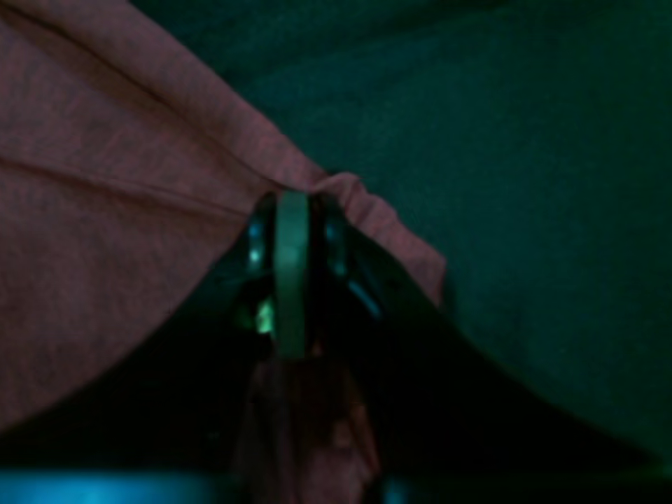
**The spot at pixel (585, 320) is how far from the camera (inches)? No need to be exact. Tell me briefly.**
5 in from the camera.

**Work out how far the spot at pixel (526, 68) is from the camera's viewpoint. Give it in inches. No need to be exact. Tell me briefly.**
5 in, roughly.

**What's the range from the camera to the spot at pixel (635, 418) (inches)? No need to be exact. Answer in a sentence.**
I'd say 5 in.

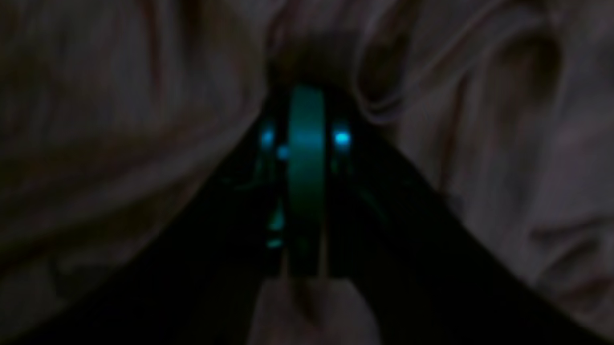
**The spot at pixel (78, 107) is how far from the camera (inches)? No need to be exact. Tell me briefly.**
5 in from the camera.

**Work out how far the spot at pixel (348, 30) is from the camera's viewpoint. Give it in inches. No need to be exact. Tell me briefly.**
5 in, roughly.

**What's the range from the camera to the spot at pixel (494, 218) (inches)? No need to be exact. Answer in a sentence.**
I'd say 5 in.

